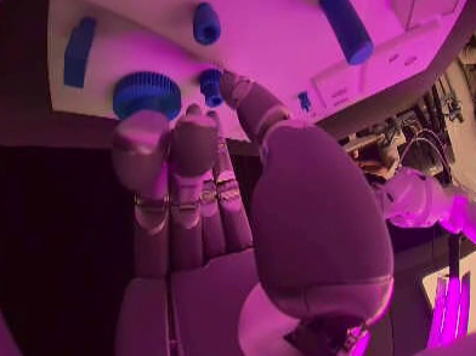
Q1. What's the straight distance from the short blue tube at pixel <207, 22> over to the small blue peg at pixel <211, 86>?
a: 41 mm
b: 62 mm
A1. b

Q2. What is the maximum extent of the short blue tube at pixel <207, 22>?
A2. 18 mm

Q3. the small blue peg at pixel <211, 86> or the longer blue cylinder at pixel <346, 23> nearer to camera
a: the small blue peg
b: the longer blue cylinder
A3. b

